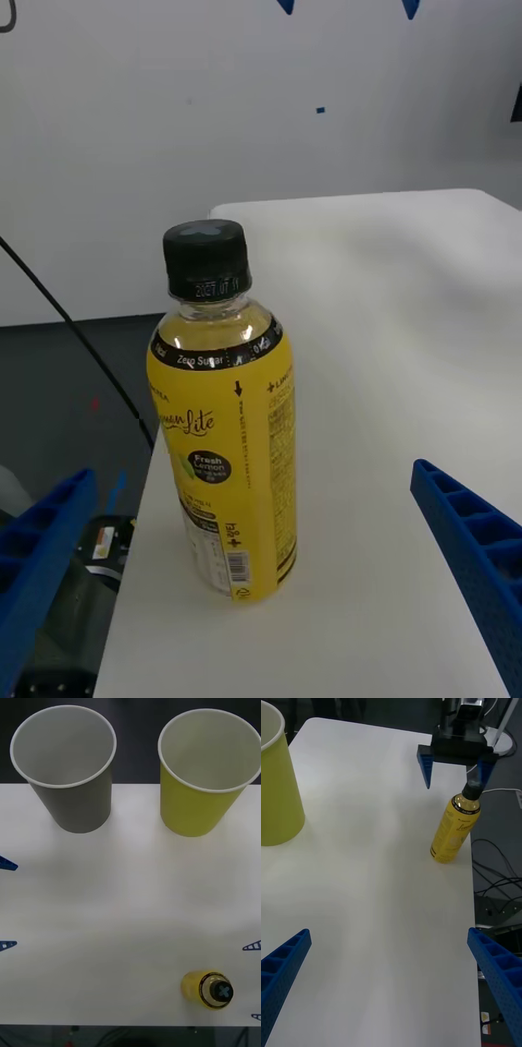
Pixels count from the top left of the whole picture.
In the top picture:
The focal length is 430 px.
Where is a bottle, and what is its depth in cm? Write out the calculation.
Position in the image: (223, 431)
Endpoints: (158, 415), (294, 406)
Apparent size = sqrt((294 - 158)**2 + (415 - 406)**2) = 136 px
True size ~ 5.7 cm
Distance = focal length * true size / apparent size = 430 * 5.7 / 136 = 18.0 cm
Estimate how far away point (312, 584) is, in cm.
24.7
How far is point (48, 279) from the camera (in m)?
1.858
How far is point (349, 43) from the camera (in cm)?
147.2
